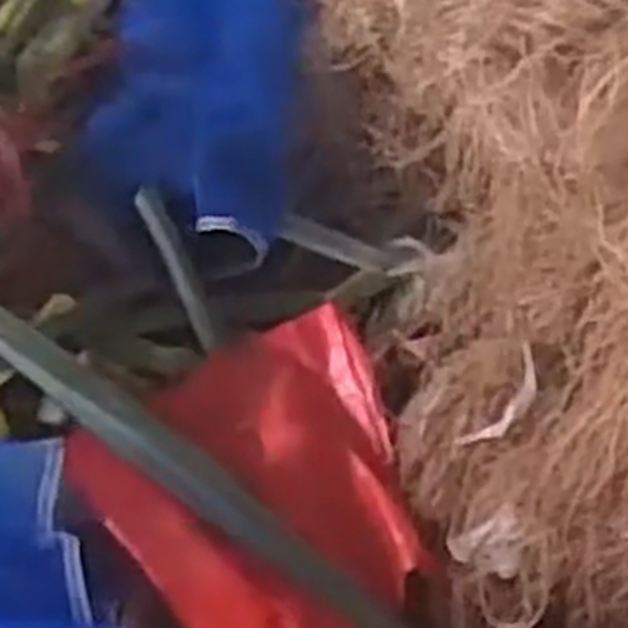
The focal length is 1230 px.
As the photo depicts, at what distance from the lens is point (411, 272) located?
781 millimetres

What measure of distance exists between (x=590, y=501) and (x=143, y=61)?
52.2 cm

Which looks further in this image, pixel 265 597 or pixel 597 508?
pixel 265 597

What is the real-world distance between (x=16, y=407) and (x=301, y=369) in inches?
7.31

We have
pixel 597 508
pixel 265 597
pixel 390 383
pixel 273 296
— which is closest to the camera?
pixel 597 508

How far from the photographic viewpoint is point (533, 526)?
0.593 metres

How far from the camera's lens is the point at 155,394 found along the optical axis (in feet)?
2.636

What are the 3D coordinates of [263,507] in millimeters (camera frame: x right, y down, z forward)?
(-30, 114, 729)

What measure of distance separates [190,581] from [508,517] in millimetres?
199

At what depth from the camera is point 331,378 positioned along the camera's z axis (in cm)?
76.2

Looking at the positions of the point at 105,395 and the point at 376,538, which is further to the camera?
the point at 105,395

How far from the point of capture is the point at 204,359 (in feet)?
2.645

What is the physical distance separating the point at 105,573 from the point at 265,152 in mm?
315

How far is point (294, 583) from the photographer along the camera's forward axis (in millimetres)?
699

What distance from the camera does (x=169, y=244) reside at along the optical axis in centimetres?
84.8

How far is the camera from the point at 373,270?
80.3cm

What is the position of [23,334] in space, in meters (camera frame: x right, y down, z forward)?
(-0.177, 0.015, 0.794)

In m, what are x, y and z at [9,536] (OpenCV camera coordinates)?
(-0.173, 0.128, 0.721)

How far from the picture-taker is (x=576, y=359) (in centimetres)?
61.0

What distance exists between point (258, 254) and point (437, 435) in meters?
0.223

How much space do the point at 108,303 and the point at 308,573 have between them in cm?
25.7

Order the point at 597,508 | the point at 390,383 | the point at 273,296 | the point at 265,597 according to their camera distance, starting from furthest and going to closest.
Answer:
the point at 273,296, the point at 390,383, the point at 265,597, the point at 597,508

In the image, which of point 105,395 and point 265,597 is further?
point 105,395
